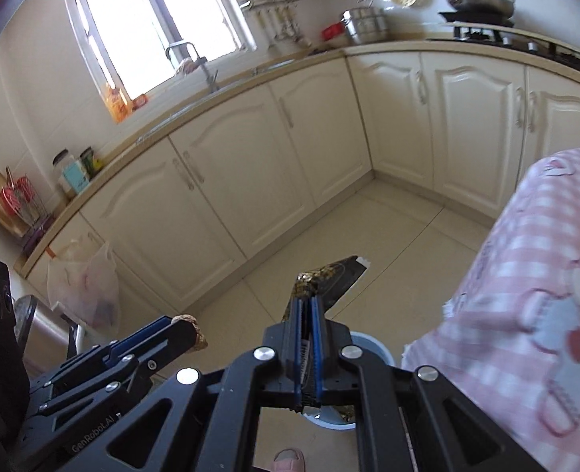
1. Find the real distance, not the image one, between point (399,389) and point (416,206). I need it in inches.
Around 48.6 inches.
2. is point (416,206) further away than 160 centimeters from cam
No.
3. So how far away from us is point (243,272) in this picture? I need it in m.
Maybe 1.175 meters.
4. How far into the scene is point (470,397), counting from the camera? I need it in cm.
I'd estimate 9.9 centimeters.
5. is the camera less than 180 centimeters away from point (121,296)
Yes.
